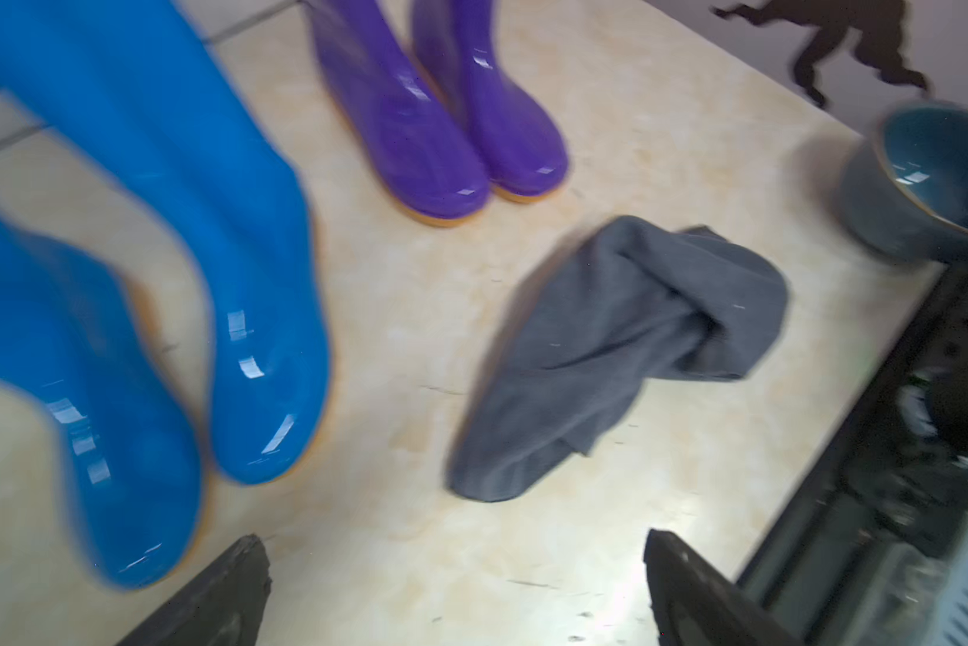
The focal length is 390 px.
Which way should I jog the tool to line it up with the dark grey cloth at (662, 304), left or right?
A) left
B) right
B
Approach-axis distance from fingertips to the dark grey cloth at (662, 304), please.
A) 21.3 cm
B) 44.4 cm
A
